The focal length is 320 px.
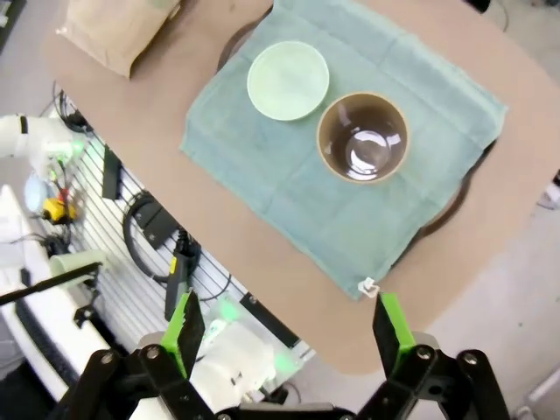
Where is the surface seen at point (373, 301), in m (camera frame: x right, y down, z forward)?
(0.135, 0.126, 0.457)

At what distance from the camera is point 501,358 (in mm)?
1187

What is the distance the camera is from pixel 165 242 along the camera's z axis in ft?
2.347

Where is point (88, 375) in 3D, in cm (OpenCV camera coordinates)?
(-6.1, 5.0, 7.8)

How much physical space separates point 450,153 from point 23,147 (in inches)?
37.62

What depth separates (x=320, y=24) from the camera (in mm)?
422

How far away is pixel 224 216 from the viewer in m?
0.510

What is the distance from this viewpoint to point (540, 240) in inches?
43.04

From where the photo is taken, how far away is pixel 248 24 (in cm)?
42.9

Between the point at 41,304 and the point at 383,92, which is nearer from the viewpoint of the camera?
the point at 383,92

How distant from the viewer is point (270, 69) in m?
0.405

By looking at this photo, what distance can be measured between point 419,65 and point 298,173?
0.235 meters

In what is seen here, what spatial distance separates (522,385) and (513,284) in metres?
0.619

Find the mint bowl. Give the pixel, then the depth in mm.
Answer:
(288, 80), 402 mm

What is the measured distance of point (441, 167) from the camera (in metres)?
0.402

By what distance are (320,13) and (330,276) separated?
1.326ft

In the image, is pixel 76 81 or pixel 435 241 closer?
pixel 435 241

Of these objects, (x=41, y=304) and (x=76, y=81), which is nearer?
(x=76, y=81)

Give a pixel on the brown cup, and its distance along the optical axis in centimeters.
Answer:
(361, 136), 41.6 centimeters
